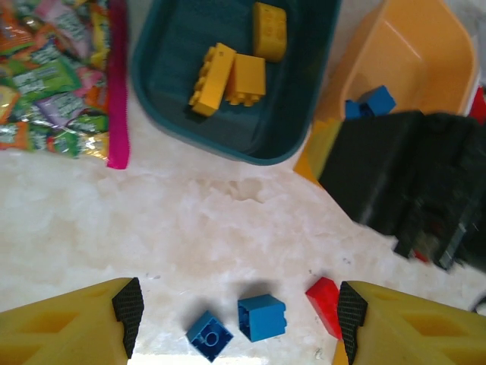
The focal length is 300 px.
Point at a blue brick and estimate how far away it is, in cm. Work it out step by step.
Location: (208, 334)
Opposite edges: (195, 322), (222, 349)
Apparent span = √((222 - 195)² + (349 - 322)²) = 38 px
True span ≈ 3.6 cm
Depth = focal length × true span / apparent span = 300 × 3.6 / 38 = 28.4 cm
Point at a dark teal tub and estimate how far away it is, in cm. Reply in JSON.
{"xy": [263, 133], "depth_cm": 33.2}
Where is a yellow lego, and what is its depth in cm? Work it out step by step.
Location: (205, 102)
Opposite edges: (200, 113), (224, 45)
Apparent span = √((224 - 200)² + (113 - 45)²) = 72 px
True span ≈ 6.9 cm
Depth = focal length × true span / apparent span = 300 × 6.9 / 72 = 28.8 cm
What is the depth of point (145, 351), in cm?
27.9
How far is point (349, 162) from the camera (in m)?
0.154
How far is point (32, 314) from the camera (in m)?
0.068
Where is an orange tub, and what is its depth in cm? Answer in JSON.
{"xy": [411, 47], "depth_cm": 43.4}
